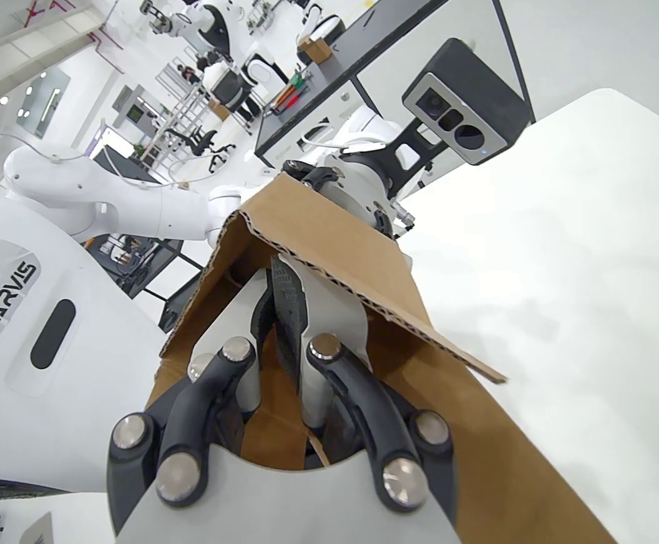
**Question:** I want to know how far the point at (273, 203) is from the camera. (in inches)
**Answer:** 4.3 in

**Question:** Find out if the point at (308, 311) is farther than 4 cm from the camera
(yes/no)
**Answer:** yes

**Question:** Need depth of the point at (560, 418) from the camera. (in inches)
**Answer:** 15.0 in

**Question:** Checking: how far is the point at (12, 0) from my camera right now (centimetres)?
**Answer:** 372.0 cm

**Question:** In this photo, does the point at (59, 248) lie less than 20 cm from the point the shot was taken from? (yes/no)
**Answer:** no

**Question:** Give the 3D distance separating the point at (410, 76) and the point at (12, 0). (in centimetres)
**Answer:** 703.4 cm

